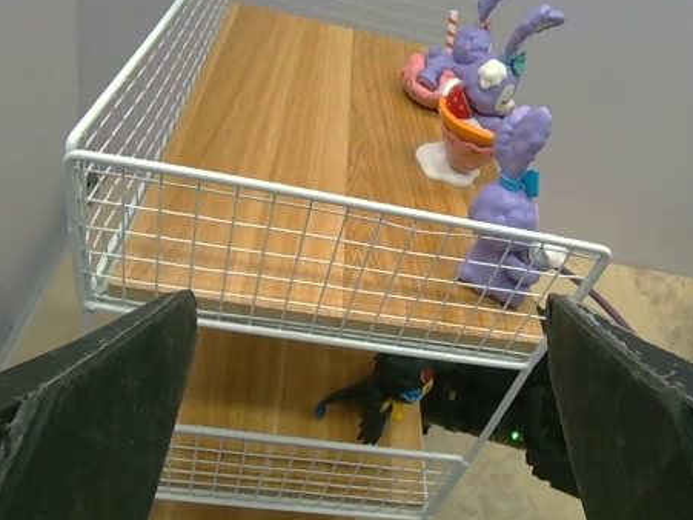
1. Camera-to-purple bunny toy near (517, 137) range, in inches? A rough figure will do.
Around 10 inches.
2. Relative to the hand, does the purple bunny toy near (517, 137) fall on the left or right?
My answer: right.
